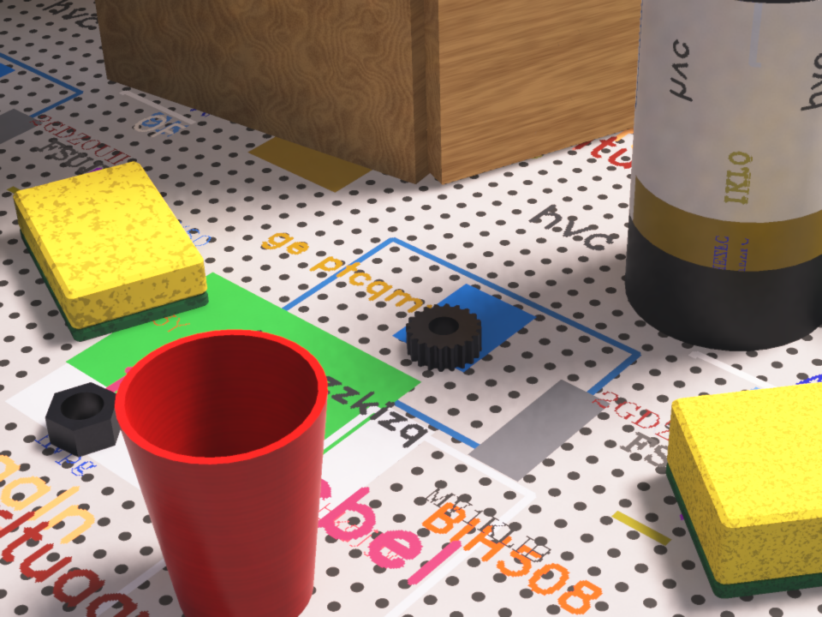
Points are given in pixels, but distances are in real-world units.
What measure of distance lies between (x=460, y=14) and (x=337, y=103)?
0.086m

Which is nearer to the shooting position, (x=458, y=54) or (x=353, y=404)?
(x=353, y=404)

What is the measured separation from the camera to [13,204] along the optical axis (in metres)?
0.776

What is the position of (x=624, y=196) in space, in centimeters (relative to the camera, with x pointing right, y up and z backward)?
(10.0, 5.2, -76.6)

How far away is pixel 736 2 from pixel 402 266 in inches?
8.17

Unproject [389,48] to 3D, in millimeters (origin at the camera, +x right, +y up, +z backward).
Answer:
(-10, 118, -745)

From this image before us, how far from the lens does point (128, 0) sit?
0.832 metres

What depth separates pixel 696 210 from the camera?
63.7 centimetres

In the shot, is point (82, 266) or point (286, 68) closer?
point (82, 266)

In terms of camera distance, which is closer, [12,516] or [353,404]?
[12,516]

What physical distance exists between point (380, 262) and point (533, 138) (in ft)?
0.363

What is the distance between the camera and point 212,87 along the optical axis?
829 mm

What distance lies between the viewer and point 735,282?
649mm

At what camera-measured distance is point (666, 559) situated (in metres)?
0.575

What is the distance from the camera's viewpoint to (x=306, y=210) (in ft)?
2.507

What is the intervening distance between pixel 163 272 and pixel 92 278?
29mm

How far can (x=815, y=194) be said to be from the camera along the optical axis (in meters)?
0.631

